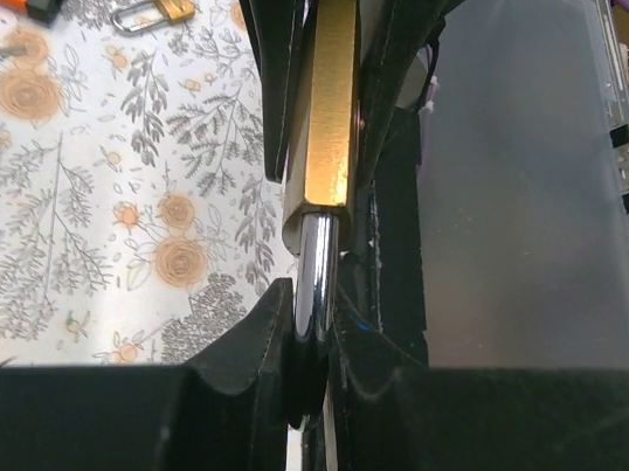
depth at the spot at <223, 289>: 37cm
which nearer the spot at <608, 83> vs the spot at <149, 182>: the spot at <149, 182>
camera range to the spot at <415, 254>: 47cm
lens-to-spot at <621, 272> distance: 63cm
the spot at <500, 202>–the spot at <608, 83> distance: 38cm
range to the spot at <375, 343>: 9cm
